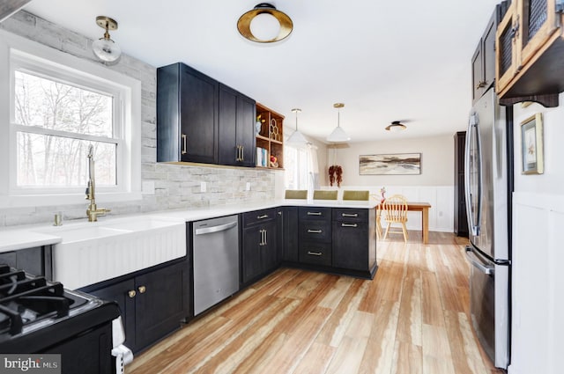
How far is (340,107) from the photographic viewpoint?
13.3ft

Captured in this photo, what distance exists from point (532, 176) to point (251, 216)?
2.27 metres

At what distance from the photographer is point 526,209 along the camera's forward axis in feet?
4.86

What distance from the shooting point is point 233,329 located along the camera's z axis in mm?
2143

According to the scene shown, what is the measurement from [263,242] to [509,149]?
2376 mm

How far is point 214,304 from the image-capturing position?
95.8 inches

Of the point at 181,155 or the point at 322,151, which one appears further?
the point at 322,151

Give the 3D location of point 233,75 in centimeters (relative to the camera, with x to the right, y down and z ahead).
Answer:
(-49, -115, 284)

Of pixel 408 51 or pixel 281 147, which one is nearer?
pixel 408 51

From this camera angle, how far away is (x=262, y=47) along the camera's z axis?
2.26 metres

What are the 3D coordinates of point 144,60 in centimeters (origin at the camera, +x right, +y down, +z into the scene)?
(-122, -113, 246)

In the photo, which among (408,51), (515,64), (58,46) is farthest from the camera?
(408,51)

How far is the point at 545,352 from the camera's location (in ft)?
4.28

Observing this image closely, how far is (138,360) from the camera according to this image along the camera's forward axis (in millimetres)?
1769

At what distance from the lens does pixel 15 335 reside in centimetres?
50

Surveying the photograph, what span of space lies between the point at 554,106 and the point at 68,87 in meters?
2.98

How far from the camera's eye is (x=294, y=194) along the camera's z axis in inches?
185

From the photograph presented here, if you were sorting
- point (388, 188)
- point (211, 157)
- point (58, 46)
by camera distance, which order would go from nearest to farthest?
point (58, 46) < point (211, 157) < point (388, 188)

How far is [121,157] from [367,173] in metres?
6.23

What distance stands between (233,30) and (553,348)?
2560mm

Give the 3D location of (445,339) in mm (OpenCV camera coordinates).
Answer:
(1185, 1105, 2008)

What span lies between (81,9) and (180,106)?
2.99ft
